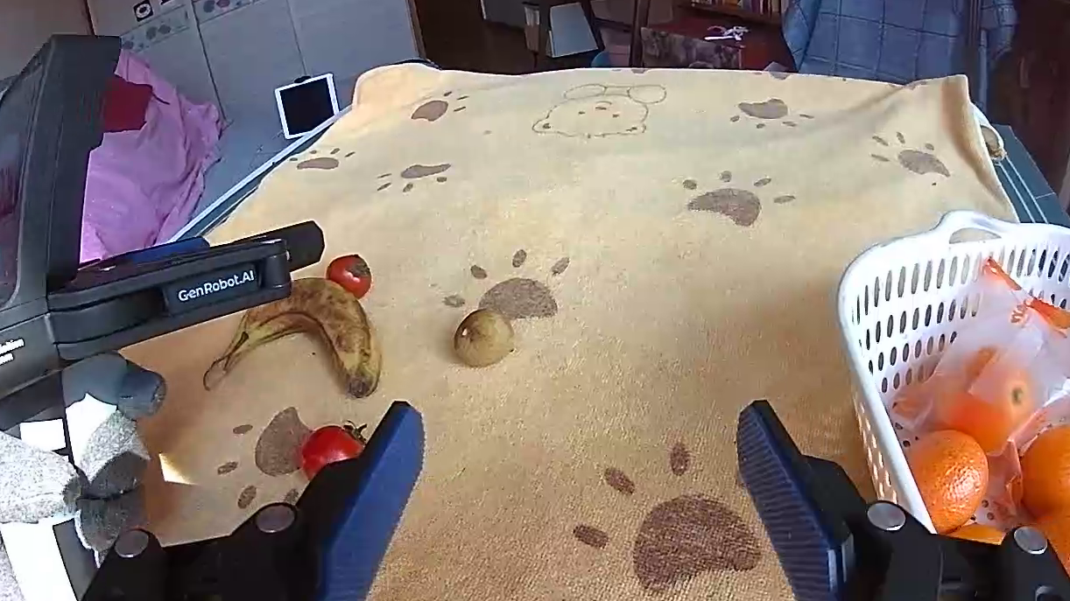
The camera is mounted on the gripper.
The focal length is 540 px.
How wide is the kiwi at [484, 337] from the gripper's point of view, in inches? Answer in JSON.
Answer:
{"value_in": 1.1}
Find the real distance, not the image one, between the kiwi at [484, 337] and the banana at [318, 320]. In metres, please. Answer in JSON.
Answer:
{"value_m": 0.098}
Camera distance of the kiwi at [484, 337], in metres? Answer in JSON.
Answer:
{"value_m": 0.246}
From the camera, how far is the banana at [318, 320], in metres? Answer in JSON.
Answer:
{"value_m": 0.266}
